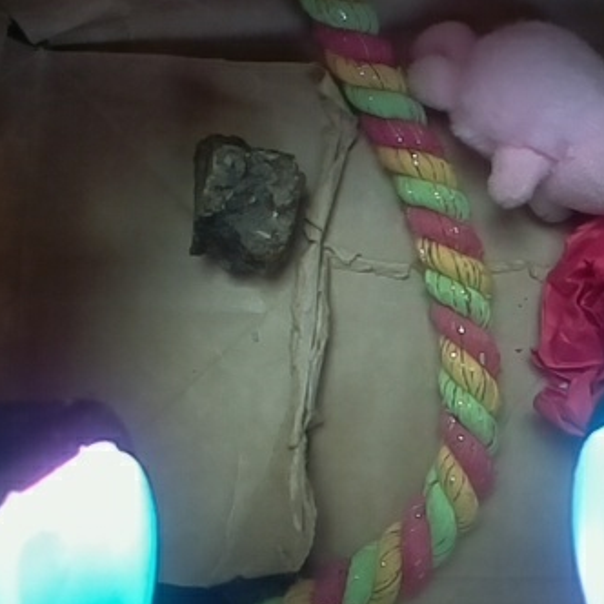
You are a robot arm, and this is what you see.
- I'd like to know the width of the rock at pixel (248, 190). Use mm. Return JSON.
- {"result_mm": 27}
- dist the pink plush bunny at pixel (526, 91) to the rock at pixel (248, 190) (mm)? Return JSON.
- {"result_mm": 78}
